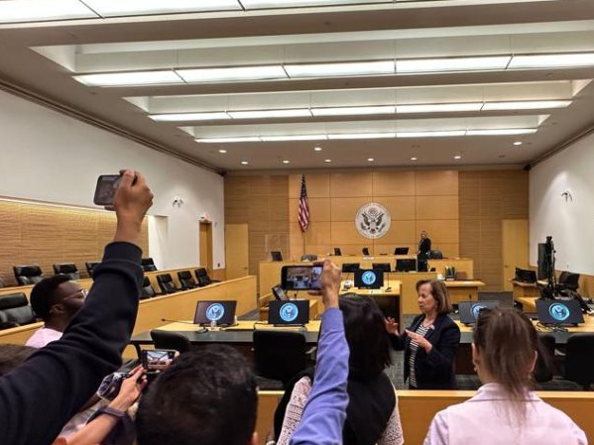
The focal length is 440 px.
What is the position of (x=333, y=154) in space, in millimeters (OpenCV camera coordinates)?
(1137, -1872, 12353)

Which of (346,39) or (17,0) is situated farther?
(346,39)

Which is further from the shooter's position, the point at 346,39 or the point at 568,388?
the point at 346,39

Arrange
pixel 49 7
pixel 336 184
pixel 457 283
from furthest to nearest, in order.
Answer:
pixel 336 184 → pixel 457 283 → pixel 49 7

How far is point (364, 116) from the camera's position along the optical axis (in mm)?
8431

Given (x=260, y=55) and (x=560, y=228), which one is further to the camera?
(x=560, y=228)

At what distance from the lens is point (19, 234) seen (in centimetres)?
827

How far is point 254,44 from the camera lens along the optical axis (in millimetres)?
6314

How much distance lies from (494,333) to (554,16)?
4.81 m

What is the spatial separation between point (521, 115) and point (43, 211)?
9.38 metres

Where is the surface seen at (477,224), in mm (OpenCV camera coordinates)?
(6074, 75, 13779)

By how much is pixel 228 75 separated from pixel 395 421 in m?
6.13

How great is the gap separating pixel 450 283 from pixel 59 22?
7.95 metres

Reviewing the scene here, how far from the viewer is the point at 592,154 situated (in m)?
8.86

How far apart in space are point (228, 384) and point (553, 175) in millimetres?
12783

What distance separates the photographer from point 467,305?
16.5 ft

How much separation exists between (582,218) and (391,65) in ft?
21.5

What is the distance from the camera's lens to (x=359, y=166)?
14102 mm

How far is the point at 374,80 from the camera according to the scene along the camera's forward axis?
656 centimetres

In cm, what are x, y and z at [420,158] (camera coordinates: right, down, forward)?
(380, -191, 1283)

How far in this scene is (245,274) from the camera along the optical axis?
15.4 metres

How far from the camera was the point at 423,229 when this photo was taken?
1404 centimetres

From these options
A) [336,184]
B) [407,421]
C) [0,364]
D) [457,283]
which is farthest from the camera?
[336,184]
